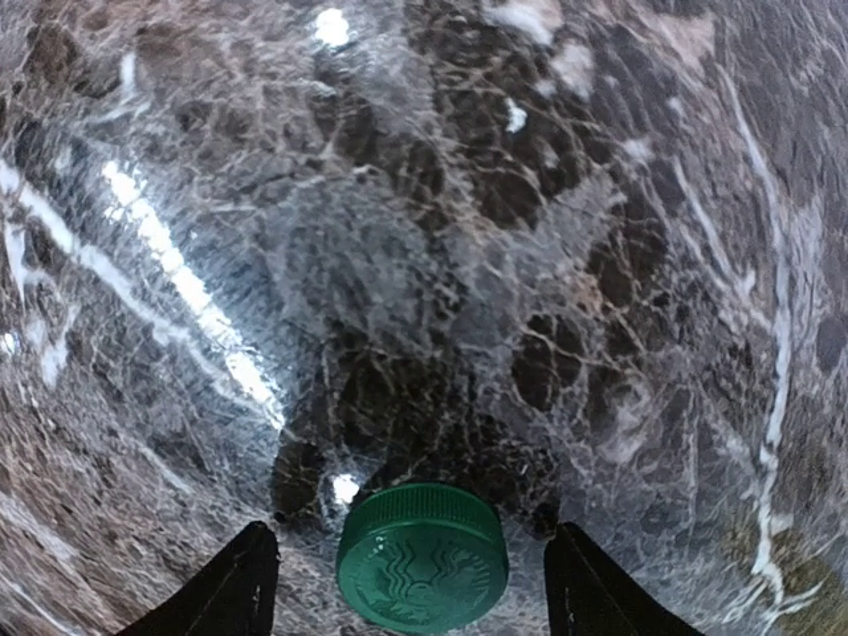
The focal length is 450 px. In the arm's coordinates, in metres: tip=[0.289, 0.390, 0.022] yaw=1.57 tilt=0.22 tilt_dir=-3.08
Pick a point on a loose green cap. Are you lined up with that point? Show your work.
Loose green cap: at (422, 557)
Where the gripper would land: (413, 549)
Error right in the image: about 0.002 m
Error up in the image: about 0.005 m
Image right, in the arm's axes = (cos(yaw), sin(yaw)) = (cos(1.57), sin(1.57)) = (0.001, 1.000)
Image up, in the arm's axes = (-sin(yaw), cos(yaw)) = (-1.000, 0.001)
Move = error right * image right + error up * image up = 0.002 * (0.001, 1.000) + 0.005 * (-1.000, 0.001) = (-0.005, 0.002) m
Goal = tip + move = (0.289, 0.390) + (-0.005, 0.002) = (0.284, 0.392) m
Length of the move = sqrt((-0.005)^2 + 0.002^2) = 0.005 m
Lined up (within 0.02 m)? 0.005 < 0.02, so yes
